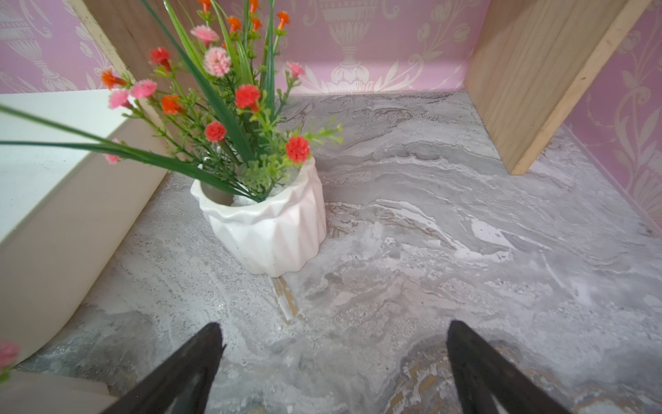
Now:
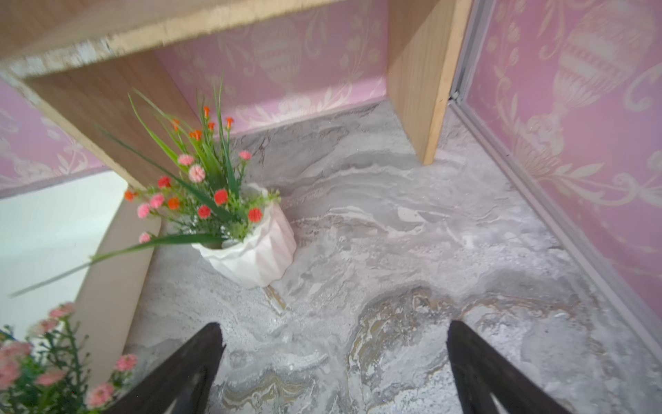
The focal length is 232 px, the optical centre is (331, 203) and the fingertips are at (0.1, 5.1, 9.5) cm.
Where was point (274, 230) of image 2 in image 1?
[308, 202]
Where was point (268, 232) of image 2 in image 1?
[299, 200]
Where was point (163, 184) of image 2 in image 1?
[158, 59]
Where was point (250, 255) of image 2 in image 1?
[267, 227]
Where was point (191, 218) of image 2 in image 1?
[195, 143]
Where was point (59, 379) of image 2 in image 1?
out of view
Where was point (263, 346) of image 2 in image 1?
[256, 362]
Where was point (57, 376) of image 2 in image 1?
out of view
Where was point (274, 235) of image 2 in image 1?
[306, 207]
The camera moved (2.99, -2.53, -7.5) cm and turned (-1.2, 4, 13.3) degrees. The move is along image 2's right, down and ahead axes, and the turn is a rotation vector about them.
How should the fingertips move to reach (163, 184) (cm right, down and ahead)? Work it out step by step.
In image 1: (158, 59)
Lens distortion: small
Corrected for the turn = (158, 59) rotated by (1.2, -4, -13.3) degrees = (97, 92)
Parallax in y = 92 - 184 = -92 px
Pixels from centre = 92 - 203 = -111 px
Depth = (focal length · move down - pixels from centre · move ahead) / parallax = (232 · (-2.53) - (-111) · (-7.5)) / (-92) = (-586.96 - 832.5) / (-92) = -1419.46 / (-92) = 15.4 cm
Right of the camera = (x - centre x) · depth / focal length = (163 - 331) · 15.4 / 232 = -11.2 cm
Down from the camera = (y - centre y) · depth / focal length = (184 - 203) · 15.4 / 232 = -1.3 cm
Offset = (right, down, depth) - fingertips = (-11.2, -1.3, 15.4) - (0.1, 5.1, 9.5) = (-11.3, -6.4, 5.9) cm
Is that point where the fingertips would close? no
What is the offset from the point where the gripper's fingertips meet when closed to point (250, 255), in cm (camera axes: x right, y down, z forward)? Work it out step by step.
In image 1: (267, 227)
Lens distortion: small, but non-square pixels can throw off triangulation
Depth ≈ 22.4 cm
Right of the camera ≈ -7.8 cm
Down from the camera ≈ 4.7 cm
Offset = (right, down, depth) - fingertips = (-7.8, 4.7, 22.4) - (0.1, 5.1, 9.5) = (-7.9, -0.4, 12.9) cm
Is that point where the fingertips would close? no
